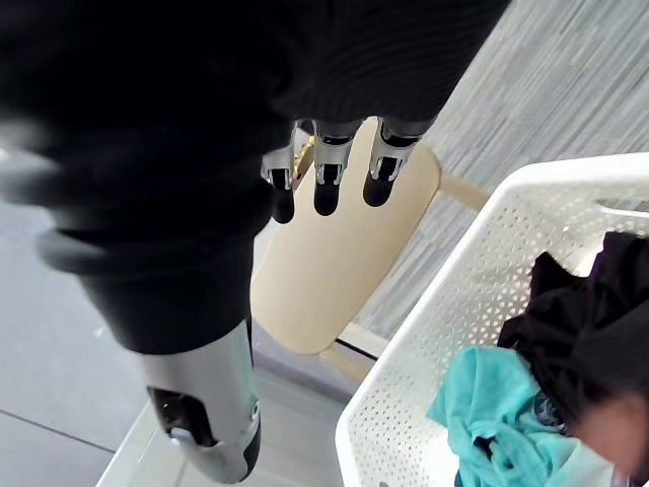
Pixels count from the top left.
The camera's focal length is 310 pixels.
measured depth of pixel column 21, row 295 (millimetres) ... 663
estimated depth of pixel column 639, row 161 (millimetres) ... 178
pixel column 469, row 396 camera depth (millimetres) ... 306
nearer item, pixel column 633, row 355 vs pixel column 230, row 421 ... pixel column 230, row 421
farther from camera (pixel column 215, row 431 vs pixel column 13, row 354) ... pixel column 13, row 354
Distance (pixel column 639, row 161, pixel column 230, row 421) (millimetres) ... 256
